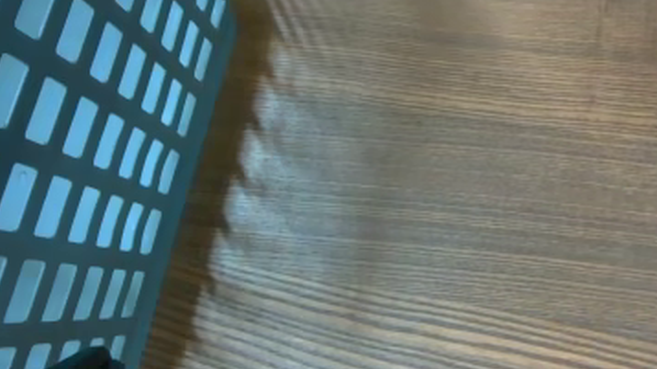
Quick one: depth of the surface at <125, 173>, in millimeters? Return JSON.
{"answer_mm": 321}
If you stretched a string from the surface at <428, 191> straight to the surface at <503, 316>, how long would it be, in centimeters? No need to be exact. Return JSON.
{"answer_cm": 9}
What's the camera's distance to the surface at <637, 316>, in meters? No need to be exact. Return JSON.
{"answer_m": 0.33}
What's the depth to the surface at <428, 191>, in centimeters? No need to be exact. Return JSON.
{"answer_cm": 38}
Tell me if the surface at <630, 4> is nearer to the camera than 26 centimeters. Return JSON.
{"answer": false}
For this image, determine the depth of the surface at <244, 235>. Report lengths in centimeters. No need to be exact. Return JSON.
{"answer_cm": 40}
